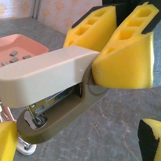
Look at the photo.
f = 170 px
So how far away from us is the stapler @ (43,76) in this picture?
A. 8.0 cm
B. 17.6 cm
A
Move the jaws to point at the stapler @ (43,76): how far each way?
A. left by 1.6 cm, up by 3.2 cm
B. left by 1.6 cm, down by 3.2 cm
A
